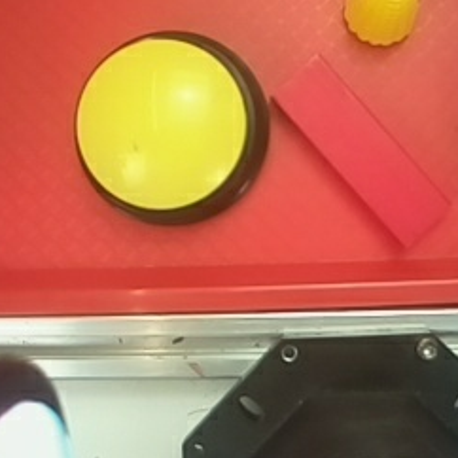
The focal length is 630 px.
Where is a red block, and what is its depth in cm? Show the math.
Location: (364, 148)
Edges: (295, 76), (430, 229)
Size in pixels = sqrt((430 - 295)**2 + (229 - 76)**2) = 204 px
Real size ~ 9.1 cm
Distance from the camera = focal length * real size / size in pixels = 630 * 9.1 / 204 = 28.1 cm
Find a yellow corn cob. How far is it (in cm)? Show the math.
Location: (383, 4)
Edges: (345, 7), (419, 7)
Size in pixels = 419 - 345 = 74 px
Real size ~ 3.3 cm
Distance from the camera = focal length * real size / size in pixels = 630 * 3.3 / 74 = 28.1 cm
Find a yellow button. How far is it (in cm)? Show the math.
Location: (165, 125)
Edges: (76, 128), (269, 128)
Size in pixels = 269 - 76 = 193 px
Real size ~ 8.1 cm
Distance from the camera = focal length * real size / size in pixels = 630 * 8.1 / 193 = 26.4 cm
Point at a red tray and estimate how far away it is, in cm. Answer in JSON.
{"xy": [17, 237], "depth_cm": 28.7}
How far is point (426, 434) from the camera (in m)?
0.23
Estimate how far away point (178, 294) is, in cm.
27.7
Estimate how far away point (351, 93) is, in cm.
27.8
